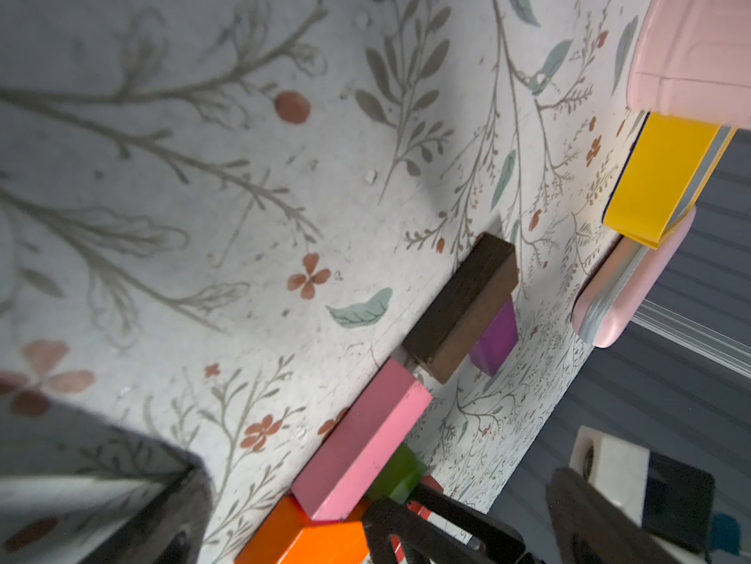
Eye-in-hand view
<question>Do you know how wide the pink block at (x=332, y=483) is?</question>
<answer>About 26 mm</answer>
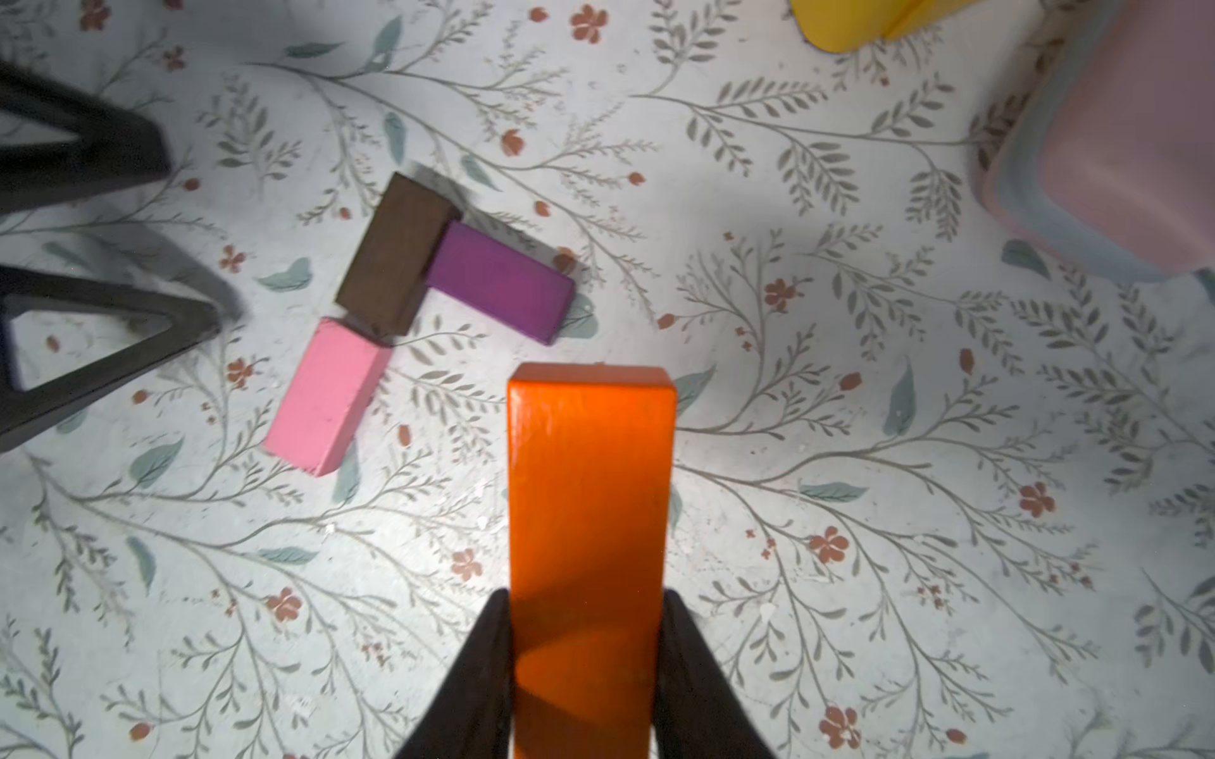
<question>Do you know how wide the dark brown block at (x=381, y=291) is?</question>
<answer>About 31 mm</answer>
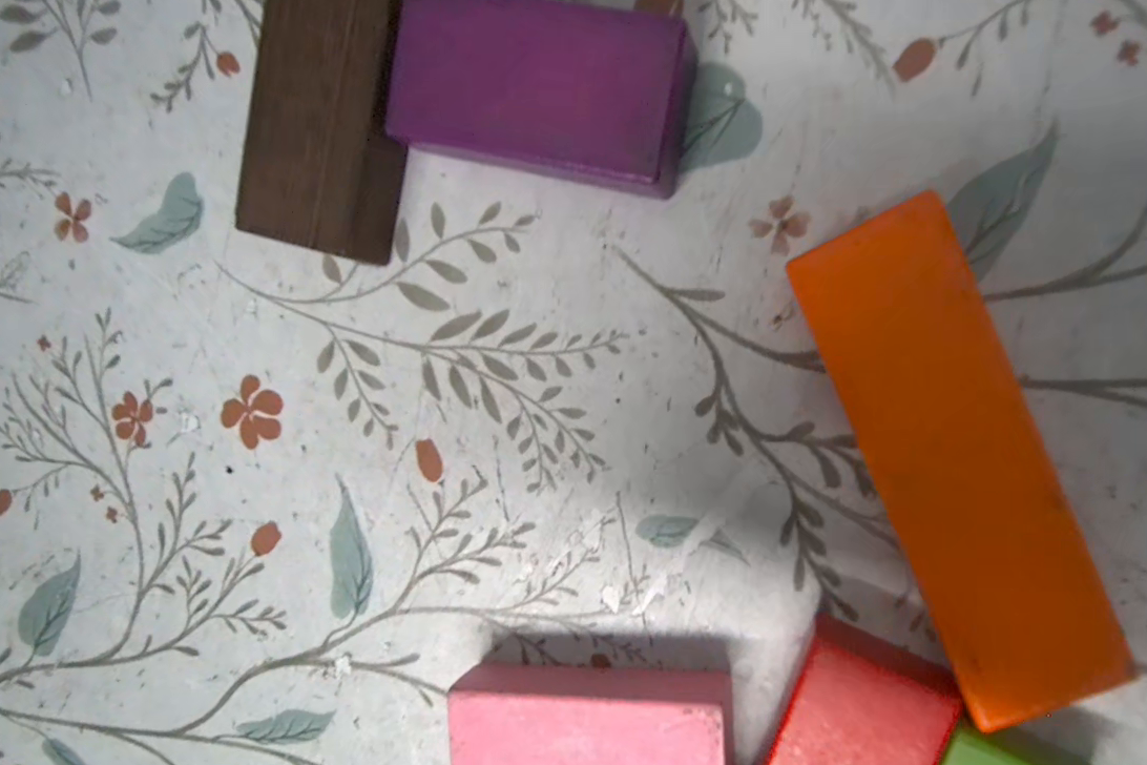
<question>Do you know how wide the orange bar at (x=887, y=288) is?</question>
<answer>About 29 mm</answer>
